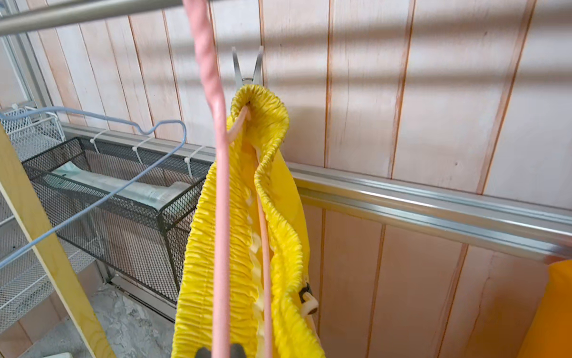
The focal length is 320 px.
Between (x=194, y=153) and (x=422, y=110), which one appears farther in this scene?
(x=194, y=153)

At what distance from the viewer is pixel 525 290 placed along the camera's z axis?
35.4 cm

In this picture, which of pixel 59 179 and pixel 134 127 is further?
pixel 134 127

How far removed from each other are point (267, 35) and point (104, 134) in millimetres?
333

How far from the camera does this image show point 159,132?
1.572 ft

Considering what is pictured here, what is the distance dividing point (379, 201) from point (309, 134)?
0.328 feet

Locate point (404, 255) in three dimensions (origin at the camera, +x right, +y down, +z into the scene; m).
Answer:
(0.127, 0.080, 0.391)

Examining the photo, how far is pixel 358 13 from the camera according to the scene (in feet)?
1.004

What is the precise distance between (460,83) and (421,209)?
0.349 ft

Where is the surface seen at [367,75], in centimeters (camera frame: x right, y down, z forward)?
(7.3, -9.1, 32.5)

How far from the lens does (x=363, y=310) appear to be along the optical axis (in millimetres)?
449

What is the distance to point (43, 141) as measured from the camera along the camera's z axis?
0.493 meters

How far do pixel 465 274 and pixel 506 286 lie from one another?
0.032 metres

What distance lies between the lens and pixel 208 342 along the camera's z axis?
0.377 ft

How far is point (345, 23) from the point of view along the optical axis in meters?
0.314

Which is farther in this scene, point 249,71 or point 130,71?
point 130,71

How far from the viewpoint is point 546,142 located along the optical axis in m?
0.295

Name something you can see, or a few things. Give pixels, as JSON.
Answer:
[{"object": "pink hanger", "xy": [208, 63]}, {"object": "grey clothespin", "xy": [253, 80]}]
